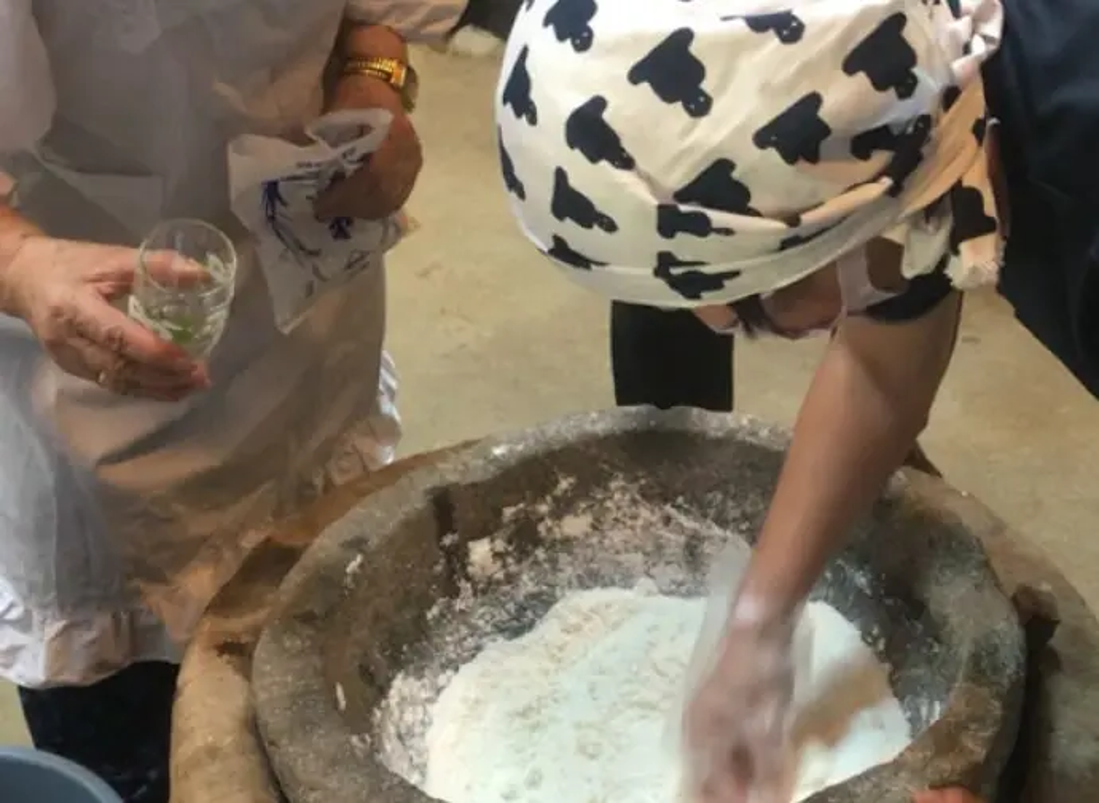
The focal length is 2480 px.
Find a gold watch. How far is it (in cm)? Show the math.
Position in the image: (389, 75)
Endpoints: (349, 58), (419, 91)
Size in the image = sqrt((419 - 349)^2 + (91 - 58)^2) = 77 px
Physical size ≈ 5.6 cm
Distance from the camera = focal length * physical size / size in the image = 2480 * 5.6 / 77 = 180.4 cm
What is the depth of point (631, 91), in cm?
145.3
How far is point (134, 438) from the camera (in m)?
1.762
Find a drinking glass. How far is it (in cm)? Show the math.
Position in the image: (185, 284)
Endpoints: (185, 220), (191, 356)
Size in the image = sqrt((191 - 185)^2 + (356 - 220)^2) = 136 px
Physical size ≈ 8.9 cm
Distance from the camera = focal length * physical size / size in the image = 2480 * 8.9 / 136 = 162.3 cm
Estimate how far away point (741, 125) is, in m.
1.438
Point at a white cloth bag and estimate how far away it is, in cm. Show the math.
Position in the image: (292, 215)
Endpoints: (289, 330), (320, 118)
Size in the image = sqrt((320 - 289)^2 + (330 - 118)^2) = 214 px
Physical size ≈ 15.0 cm
Distance from the camera = focal length * physical size / size in the image = 2480 * 15.0 / 214 = 173.8 cm
